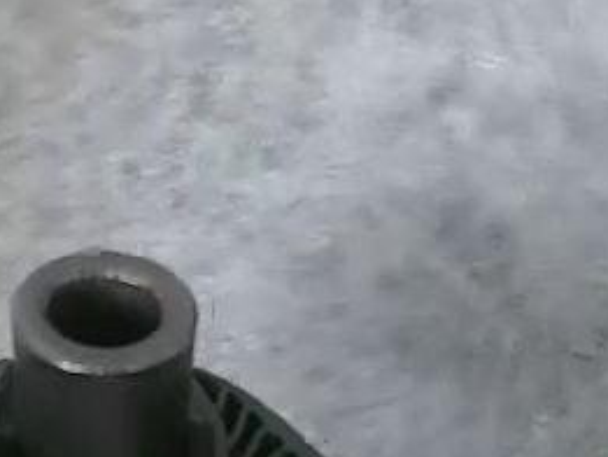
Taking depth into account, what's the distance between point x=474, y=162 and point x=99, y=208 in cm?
7.9 cm.
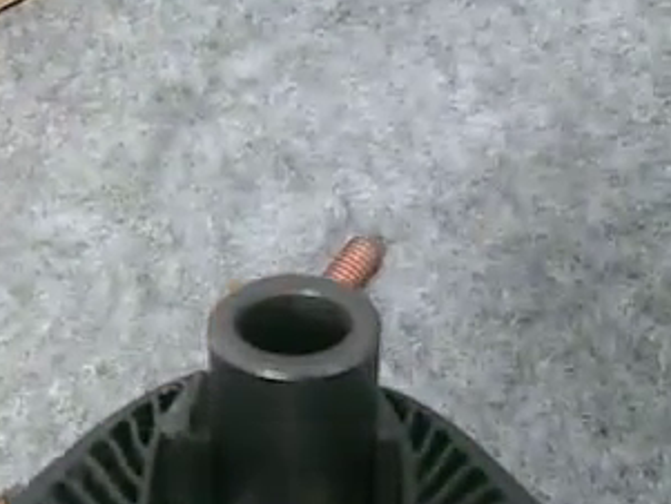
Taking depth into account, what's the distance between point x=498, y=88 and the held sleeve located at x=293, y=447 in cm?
16.7 cm.
